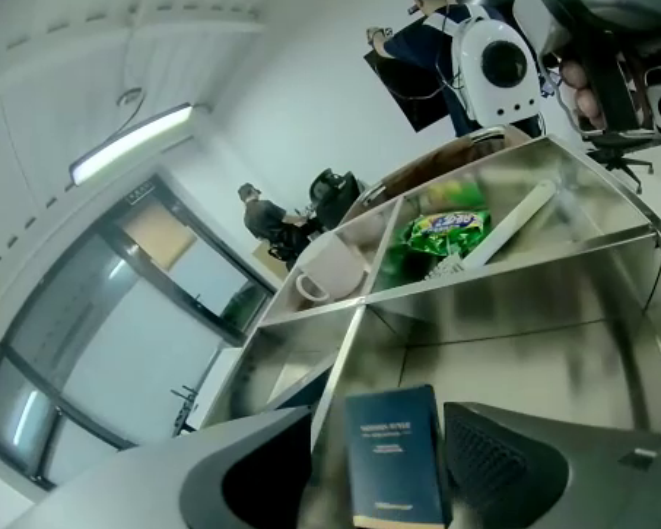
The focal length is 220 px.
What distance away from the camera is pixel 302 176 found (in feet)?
9.678

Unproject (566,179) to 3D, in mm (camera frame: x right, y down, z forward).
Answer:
(290, -126, 177)

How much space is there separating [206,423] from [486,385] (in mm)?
361

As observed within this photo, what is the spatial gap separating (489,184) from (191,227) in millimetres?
3200

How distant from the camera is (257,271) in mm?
3050

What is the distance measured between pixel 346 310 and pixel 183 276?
115.18 inches

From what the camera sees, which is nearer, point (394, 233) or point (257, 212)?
point (394, 233)

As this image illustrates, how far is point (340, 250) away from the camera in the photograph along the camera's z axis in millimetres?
360

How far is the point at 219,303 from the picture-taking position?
8.878 ft

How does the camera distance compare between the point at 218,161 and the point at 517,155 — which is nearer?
the point at 517,155

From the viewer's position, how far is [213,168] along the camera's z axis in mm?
2888

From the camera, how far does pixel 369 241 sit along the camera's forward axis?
0.393 meters

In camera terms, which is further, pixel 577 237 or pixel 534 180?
pixel 534 180

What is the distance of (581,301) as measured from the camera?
0.093 metres

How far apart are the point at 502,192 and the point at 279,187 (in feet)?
10.617

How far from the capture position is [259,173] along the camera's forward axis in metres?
3.161

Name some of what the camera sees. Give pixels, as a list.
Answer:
- dark blue book (396,452)

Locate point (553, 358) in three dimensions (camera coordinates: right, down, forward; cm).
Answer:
(16.7, 6.9, 10.3)
